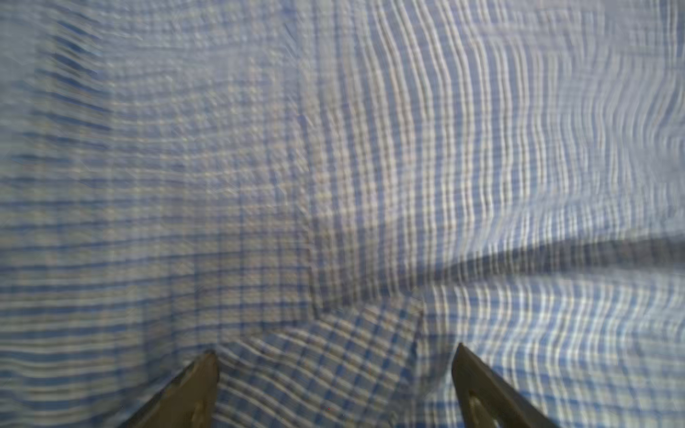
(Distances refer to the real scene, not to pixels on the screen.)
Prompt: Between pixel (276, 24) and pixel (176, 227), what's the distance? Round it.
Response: Roughly 9 cm.

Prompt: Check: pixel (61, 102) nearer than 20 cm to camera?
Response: Yes.

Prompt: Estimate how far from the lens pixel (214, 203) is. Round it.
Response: The depth is 10 cm.

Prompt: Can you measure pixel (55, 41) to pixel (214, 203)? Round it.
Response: Just about 8 cm.

